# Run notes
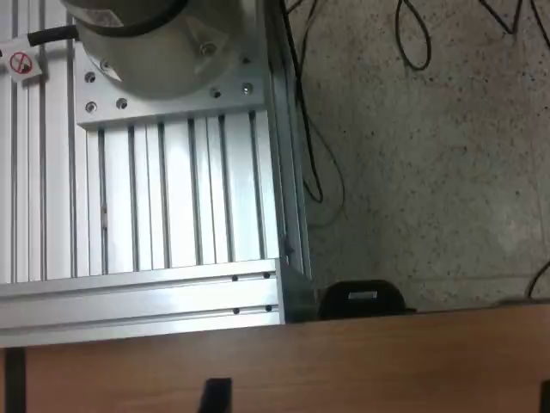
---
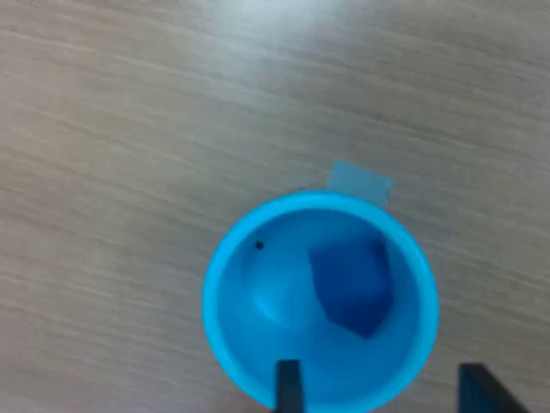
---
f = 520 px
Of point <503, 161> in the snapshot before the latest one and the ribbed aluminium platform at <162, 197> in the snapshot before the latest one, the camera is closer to the ribbed aluminium platform at <162, 197> in the snapshot before the latest one.
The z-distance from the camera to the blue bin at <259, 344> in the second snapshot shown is 0.262 metres.
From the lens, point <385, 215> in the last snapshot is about 0.215 metres away.
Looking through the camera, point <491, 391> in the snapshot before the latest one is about 0.483 metres away.
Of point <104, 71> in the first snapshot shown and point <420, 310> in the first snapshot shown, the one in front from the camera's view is point <104, 71> in the first snapshot shown.
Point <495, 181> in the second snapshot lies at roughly 0.279 metres from the camera.
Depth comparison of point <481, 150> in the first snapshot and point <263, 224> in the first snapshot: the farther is point <481, 150> in the first snapshot.
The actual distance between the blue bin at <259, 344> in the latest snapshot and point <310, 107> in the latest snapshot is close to 0.126 metres.
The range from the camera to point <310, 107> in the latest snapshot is 0.280 metres.
